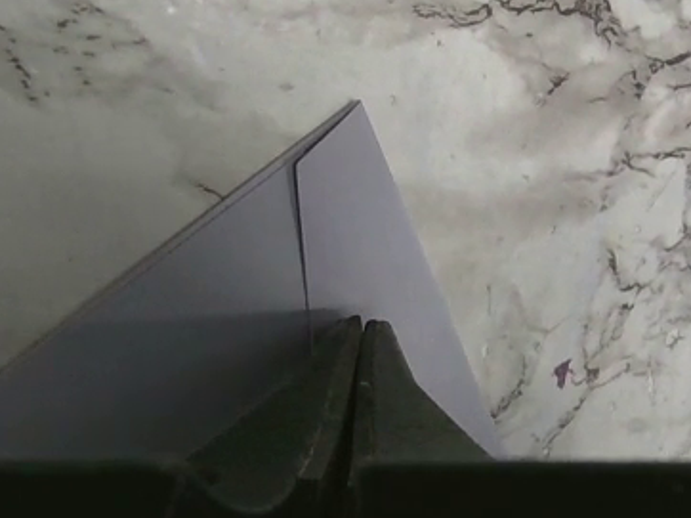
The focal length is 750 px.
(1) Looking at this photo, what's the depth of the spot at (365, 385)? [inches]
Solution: 4.2 in or so.
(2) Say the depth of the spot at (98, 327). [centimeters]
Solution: Roughly 12.1 cm.
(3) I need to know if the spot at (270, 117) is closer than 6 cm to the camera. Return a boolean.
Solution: false
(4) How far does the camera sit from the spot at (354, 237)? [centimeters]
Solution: The depth is 14.8 cm.
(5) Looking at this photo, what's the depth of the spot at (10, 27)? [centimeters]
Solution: Its depth is about 10.1 cm.
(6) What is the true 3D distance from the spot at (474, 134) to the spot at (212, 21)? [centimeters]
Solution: Somewhere around 6.5 cm.
